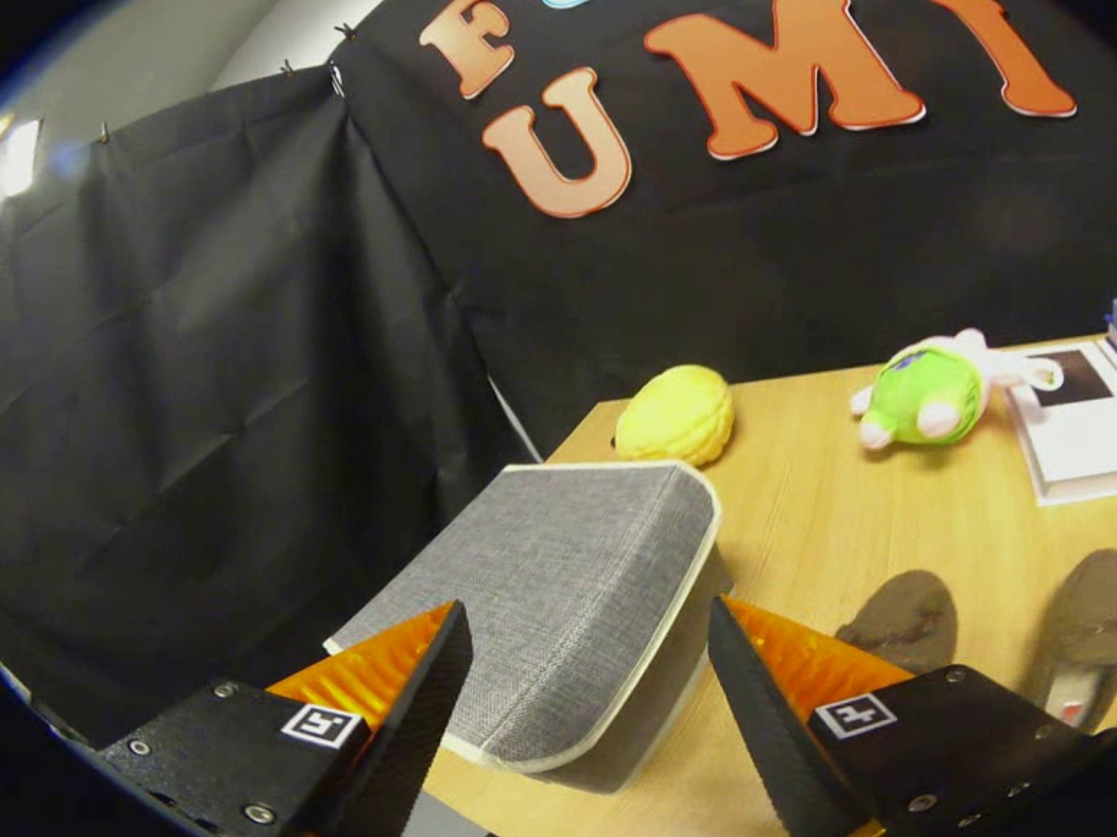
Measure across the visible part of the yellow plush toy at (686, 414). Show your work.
True span: about 13.9 cm
Endpoints: (624, 408), (734, 420)
Span in the image = sqrt((734 - 624)^2 + (420 - 408)^2) = 111 px
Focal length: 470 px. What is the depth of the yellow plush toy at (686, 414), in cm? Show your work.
Depth = focal length * true span / span in the image = 470 * 13.9 / 111 = 58.9 cm
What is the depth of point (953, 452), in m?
0.370
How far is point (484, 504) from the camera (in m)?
0.374
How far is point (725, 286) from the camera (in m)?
0.732
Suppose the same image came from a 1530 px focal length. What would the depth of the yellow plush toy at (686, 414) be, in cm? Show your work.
Depth = focal length * true span / span in the image = 1530 * 13.9 / 111 = 191.6 cm
